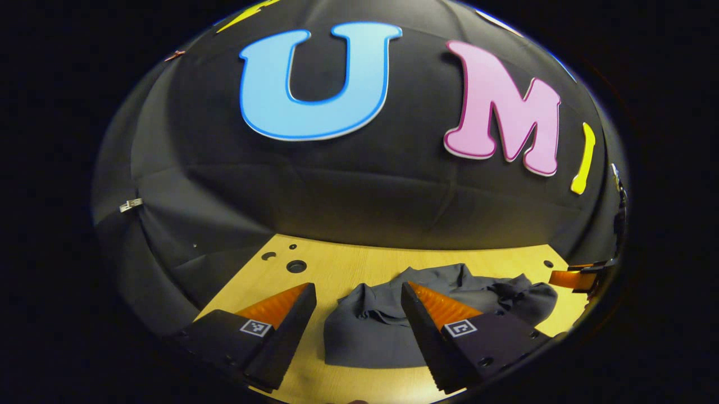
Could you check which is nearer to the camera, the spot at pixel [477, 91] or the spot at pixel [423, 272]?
the spot at pixel [477, 91]
